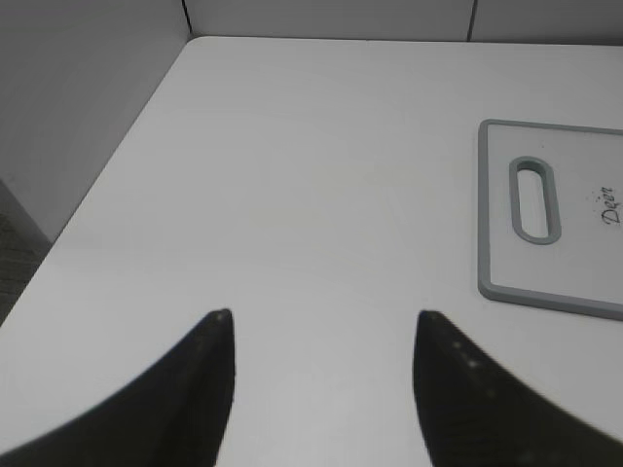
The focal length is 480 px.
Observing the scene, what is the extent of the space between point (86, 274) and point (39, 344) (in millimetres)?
71

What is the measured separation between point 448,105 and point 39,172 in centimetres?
43.9

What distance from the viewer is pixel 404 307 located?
39.4 cm

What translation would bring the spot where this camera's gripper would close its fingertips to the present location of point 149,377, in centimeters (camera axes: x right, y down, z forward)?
(-3.1, -0.4, -3.5)

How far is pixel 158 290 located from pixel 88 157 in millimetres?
187

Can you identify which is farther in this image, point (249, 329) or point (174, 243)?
point (174, 243)

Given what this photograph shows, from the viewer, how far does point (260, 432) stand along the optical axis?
337 mm

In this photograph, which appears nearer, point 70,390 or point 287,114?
point 70,390

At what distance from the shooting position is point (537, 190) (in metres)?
0.466

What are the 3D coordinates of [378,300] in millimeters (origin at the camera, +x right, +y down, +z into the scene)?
(54, 69, 401)

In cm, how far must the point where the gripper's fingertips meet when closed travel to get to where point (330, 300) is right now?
28.7

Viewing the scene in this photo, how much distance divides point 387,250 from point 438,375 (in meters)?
0.337

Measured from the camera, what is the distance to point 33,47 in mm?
428

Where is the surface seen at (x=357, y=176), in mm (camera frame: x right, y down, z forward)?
(45, -43, 499)

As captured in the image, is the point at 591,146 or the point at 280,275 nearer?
the point at 280,275

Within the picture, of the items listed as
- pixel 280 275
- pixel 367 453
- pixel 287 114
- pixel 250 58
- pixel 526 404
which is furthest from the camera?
pixel 250 58

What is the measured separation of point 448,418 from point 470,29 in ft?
2.126

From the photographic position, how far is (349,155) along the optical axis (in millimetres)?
522

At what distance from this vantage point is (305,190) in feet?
1.614

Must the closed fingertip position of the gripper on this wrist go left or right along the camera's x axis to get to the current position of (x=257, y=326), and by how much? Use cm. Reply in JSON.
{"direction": "left", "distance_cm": 4.9}

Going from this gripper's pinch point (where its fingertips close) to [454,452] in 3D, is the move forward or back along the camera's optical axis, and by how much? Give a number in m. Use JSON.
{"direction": "back", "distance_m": 0.029}

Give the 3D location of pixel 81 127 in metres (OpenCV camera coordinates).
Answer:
(-0.241, -0.093, 0.498)

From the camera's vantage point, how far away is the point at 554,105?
21.68 inches

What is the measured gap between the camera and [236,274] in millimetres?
427

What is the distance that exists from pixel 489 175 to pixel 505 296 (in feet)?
0.463

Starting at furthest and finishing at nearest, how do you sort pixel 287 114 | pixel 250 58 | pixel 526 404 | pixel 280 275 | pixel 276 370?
pixel 250 58, pixel 287 114, pixel 280 275, pixel 276 370, pixel 526 404

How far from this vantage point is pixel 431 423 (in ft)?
0.344
